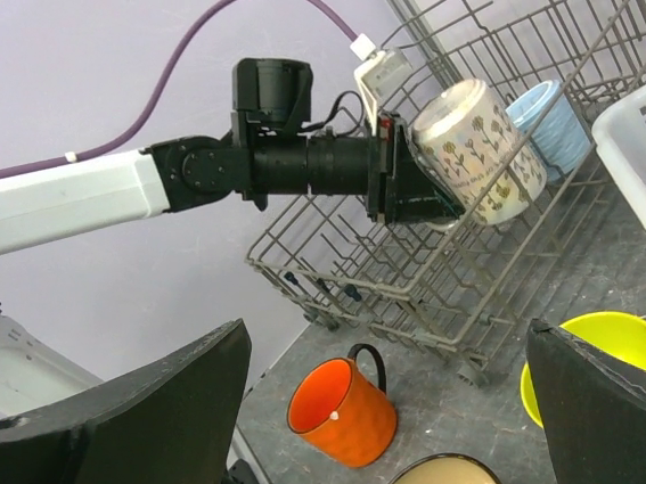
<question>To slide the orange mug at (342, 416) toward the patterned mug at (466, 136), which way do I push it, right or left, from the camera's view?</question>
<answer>right</answer>
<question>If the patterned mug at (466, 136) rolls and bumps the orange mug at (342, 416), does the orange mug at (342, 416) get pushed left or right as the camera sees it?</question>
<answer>left</answer>
